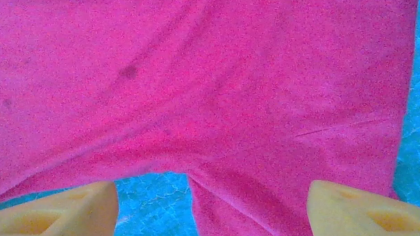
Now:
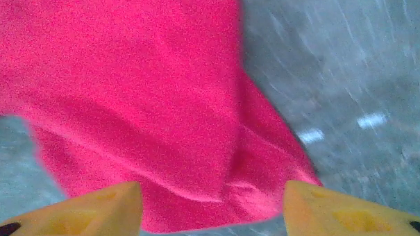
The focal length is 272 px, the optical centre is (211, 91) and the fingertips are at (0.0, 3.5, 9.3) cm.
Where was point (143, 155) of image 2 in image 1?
[284, 224]
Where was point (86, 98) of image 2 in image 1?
[250, 174]
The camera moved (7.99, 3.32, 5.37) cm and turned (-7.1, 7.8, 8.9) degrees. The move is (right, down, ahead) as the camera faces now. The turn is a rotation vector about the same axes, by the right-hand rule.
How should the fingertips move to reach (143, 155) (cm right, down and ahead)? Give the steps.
Same point in image 1: (284, 224)
Lens distortion: small
With the camera's turn undone = (284, 224) rotated by (7.1, -7.8, -8.9) degrees = (259, 172)
Disparity in x = 259 - 143 = 116 px
Pixels from centre = 259 - 211 = 48 px
Depth = (focal length · move right - pixels from centre · move ahead) / disparity = (272 · 7.99 - 48 · 5.37) / 116 = (2173.28 - 257.76) / 116 = 1915.52 / 116 = 16.5 cm
Right of the camera = (x - centre x) · depth / focal length = (143 - 211) · 16.5 / 272 = -4.1 cm
Down from the camera = (y - centre y) · depth / focal length = (155 - 91) · 16.5 / 272 = 3.9 cm
Offset = (right, down, depth) - fingertips = (-4.1, 3.9, 16.5) - (0.0, 3.5, 9.3) = (-4.1, 0.4, 7.2) cm
Between the fingers? no
